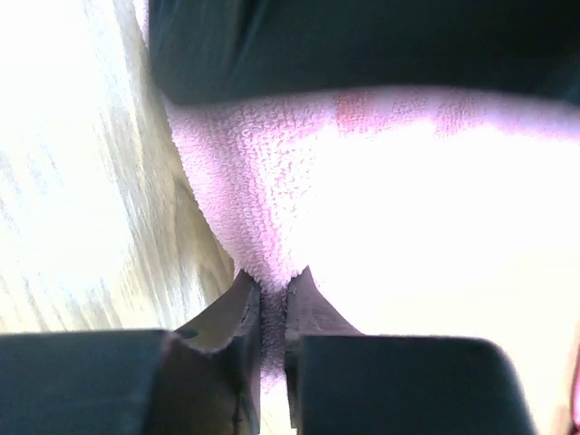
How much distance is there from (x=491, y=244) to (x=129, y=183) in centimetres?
21.0

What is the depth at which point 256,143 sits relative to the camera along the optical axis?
13.8 cm

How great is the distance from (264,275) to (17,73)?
121mm

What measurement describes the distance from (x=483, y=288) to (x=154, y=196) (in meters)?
0.211

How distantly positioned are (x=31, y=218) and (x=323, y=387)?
0.535 ft

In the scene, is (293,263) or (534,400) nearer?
(293,263)

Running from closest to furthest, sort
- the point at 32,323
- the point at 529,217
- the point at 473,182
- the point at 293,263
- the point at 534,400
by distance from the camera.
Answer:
the point at 293,263 → the point at 32,323 → the point at 473,182 → the point at 529,217 → the point at 534,400

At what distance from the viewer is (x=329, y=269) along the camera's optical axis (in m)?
0.187

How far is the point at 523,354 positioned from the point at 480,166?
0.164 meters

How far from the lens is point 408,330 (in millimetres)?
229

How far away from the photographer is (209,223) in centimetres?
15.4

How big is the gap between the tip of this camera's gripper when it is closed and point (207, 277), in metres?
0.048

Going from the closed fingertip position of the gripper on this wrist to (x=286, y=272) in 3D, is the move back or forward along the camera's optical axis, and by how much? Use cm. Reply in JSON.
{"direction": "back", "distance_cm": 2.7}

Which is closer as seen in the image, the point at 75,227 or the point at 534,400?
the point at 75,227

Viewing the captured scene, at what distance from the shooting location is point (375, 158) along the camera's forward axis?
0.177m

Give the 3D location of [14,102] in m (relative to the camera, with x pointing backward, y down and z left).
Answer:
(-0.137, -0.045, 0.107)

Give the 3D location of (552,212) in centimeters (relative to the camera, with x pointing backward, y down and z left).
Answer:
(-22.8, -0.5, -16.8)

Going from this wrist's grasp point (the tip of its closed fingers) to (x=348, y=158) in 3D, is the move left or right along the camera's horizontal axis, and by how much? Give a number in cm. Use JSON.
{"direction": "right", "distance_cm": 3.2}

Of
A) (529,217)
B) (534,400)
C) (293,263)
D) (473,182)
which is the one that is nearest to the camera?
(293,263)

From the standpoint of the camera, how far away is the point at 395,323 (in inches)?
8.77

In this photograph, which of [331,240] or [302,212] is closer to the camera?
[302,212]

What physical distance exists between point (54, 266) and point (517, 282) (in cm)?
27.4

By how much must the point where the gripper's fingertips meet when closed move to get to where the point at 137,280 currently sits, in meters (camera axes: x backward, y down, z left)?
(-0.019, 0.009, 0.068)

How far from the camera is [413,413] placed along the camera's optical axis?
0.029 meters

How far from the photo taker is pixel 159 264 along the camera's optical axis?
16.9 cm

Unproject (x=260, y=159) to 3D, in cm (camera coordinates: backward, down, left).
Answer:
(-13.8, -2.3, 1.2)

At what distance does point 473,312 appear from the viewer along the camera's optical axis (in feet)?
0.789
